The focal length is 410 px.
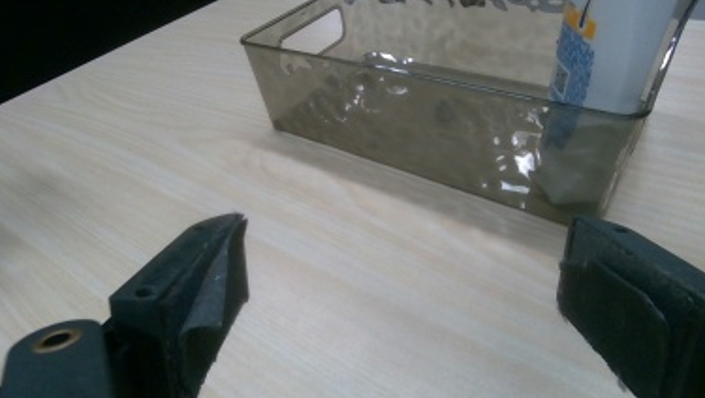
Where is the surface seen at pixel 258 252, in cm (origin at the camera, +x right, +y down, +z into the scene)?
(-5.7, 3.3, 25.0)

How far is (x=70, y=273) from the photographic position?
26.3 centimetres

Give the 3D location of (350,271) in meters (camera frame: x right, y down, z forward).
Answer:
(-0.001, 0.041, 0.229)

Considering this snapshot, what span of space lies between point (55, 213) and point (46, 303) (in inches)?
3.61

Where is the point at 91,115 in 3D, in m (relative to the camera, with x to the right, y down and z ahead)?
(-0.267, -0.085, 0.423)

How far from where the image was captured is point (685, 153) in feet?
0.84

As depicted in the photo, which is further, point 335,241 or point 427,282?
point 335,241

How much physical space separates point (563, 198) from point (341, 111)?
14.8cm

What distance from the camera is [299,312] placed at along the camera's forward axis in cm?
21.5

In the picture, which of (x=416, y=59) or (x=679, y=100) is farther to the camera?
(x=416, y=59)

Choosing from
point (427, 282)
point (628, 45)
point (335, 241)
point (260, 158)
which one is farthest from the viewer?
point (260, 158)

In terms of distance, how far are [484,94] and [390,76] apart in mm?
56

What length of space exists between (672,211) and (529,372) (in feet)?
0.44

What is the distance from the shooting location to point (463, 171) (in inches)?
9.64

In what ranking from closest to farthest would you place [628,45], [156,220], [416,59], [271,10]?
[628,45] → [156,220] → [416,59] → [271,10]

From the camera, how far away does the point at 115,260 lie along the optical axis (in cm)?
26.5

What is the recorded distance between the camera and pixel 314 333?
0.20m

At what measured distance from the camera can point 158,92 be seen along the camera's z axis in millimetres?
436

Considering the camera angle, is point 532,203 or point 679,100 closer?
point 532,203

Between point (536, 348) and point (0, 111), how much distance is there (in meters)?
0.57

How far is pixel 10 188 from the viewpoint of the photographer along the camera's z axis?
1.132ft

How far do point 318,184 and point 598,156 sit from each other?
0.17 m

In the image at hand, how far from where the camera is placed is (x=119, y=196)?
315 millimetres
